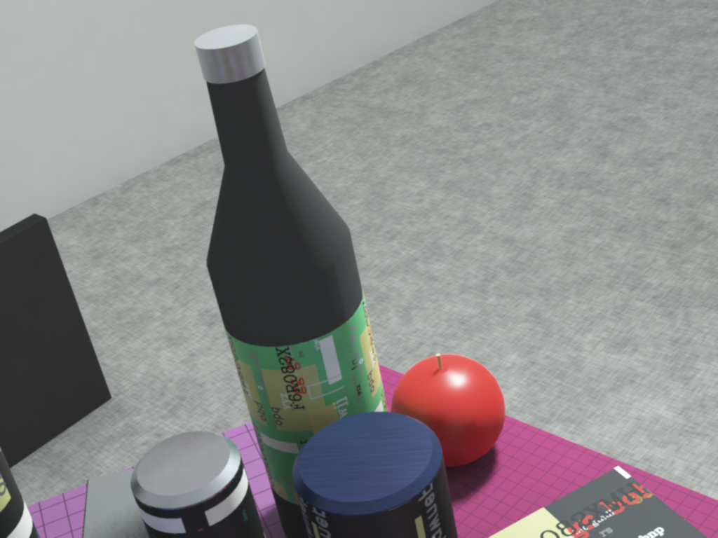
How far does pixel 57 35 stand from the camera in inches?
118.35

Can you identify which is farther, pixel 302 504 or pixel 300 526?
pixel 300 526

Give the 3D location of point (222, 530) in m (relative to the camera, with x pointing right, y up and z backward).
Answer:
(-0.063, -0.122, -0.533)

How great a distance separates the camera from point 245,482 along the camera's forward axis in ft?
1.78

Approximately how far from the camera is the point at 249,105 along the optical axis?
53.7 cm

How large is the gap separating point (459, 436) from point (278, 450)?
112 mm

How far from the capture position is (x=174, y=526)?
0.53m

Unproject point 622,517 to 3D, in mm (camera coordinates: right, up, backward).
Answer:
(139, -131, -606)

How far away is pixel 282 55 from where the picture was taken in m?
3.49

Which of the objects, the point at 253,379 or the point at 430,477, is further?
the point at 253,379

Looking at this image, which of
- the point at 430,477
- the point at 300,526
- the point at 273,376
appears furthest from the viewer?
the point at 300,526

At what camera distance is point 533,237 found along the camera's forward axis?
2.60 metres

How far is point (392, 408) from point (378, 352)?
1637mm

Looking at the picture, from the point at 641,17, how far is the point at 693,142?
918mm

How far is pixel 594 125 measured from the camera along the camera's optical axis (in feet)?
9.96

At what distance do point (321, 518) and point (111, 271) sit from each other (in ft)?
7.75

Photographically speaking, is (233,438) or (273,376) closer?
(273,376)

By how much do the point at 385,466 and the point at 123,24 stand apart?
2757 mm

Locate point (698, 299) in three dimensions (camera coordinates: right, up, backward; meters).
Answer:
(0.676, -0.061, -2.289)

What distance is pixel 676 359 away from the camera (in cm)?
213.9

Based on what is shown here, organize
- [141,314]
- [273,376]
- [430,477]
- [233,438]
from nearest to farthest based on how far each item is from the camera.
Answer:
[430,477]
[273,376]
[233,438]
[141,314]

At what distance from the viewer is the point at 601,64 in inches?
132.73

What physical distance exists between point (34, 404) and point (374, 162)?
122.1 cm
